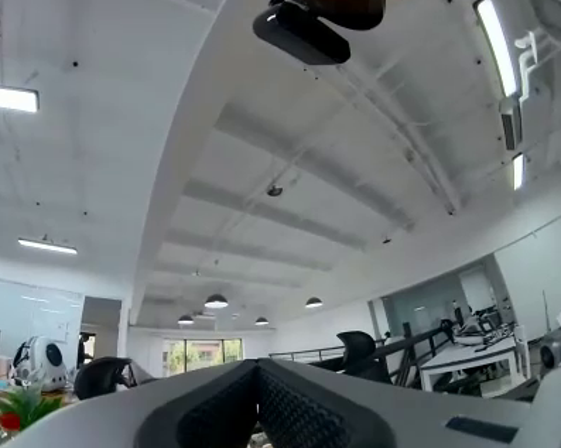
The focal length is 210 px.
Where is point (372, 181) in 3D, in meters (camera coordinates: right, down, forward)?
(1.649, -0.783, 3.787)

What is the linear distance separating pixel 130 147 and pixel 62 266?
3540 mm

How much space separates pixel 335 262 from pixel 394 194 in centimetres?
309.4

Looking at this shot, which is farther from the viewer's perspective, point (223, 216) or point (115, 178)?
point (223, 216)

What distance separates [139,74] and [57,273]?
4559 mm

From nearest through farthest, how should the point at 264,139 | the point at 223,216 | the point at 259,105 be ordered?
the point at 259,105, the point at 264,139, the point at 223,216

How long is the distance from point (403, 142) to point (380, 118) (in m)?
0.624

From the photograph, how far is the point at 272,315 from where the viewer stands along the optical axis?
734.7 cm

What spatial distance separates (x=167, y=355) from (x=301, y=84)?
7.423m

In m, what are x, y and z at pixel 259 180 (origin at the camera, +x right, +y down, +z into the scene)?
(-0.340, -0.724, 3.508)

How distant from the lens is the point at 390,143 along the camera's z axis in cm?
276.4

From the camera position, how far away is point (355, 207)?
14.544 feet

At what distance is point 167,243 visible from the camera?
13.923 ft

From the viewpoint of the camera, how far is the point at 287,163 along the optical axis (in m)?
3.094

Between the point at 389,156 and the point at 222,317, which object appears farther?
the point at 222,317

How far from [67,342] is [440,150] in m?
7.758

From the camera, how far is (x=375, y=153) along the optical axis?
3.240 metres

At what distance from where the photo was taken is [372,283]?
562.6cm

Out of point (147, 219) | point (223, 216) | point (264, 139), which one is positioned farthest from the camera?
point (223, 216)

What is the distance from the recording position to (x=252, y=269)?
5.954 metres

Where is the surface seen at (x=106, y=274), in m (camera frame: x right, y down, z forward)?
(-4.049, 1.086, 3.950)

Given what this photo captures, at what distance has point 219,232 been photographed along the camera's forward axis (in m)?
4.534

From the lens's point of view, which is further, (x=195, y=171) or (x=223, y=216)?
(x=223, y=216)
